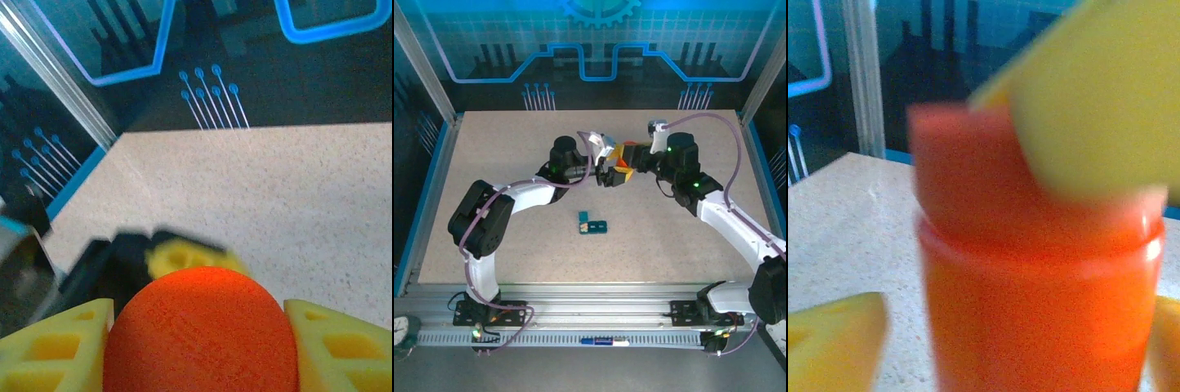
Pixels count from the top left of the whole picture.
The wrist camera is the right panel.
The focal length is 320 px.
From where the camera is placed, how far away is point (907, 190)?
566 mm

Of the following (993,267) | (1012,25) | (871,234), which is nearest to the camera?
(993,267)

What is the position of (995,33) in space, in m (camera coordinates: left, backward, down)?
(-0.019, -0.549, -0.282)

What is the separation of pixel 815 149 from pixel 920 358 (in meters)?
0.44

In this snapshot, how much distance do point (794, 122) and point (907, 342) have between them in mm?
410

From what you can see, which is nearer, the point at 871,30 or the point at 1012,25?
the point at 1012,25

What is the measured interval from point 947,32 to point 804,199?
1.220 ft

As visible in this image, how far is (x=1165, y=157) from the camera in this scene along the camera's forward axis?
1.28 inches

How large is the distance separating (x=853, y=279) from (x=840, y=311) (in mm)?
339

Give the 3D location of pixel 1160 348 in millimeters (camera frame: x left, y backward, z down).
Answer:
(-43, -74, 37)

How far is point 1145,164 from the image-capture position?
3.4cm

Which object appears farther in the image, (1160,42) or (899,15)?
(899,15)

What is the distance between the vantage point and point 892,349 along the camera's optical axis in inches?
12.19

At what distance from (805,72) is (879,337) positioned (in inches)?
22.49

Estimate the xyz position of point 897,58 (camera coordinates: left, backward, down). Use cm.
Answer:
(16.4, -61.9, -26.4)

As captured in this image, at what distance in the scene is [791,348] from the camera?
6.4 centimetres

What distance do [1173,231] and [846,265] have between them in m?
0.50

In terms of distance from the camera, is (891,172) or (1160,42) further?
(891,172)

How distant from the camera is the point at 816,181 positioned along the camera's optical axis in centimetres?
56.8

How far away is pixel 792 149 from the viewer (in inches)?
21.20

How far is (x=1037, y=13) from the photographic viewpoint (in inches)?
20.31

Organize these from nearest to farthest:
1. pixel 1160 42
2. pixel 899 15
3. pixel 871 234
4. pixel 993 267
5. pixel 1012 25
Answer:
pixel 1160 42 → pixel 993 267 → pixel 871 234 → pixel 1012 25 → pixel 899 15

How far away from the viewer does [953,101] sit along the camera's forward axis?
630mm
